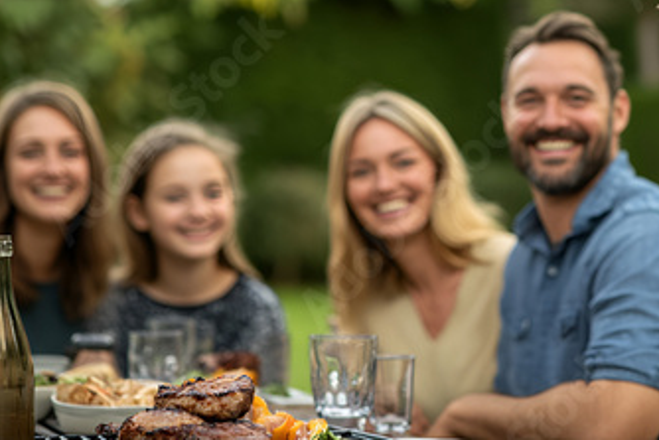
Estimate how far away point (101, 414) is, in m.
2.484
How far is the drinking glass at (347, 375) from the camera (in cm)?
255.7
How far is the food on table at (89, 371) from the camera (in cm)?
297.7
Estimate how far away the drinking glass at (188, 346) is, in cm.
340.2
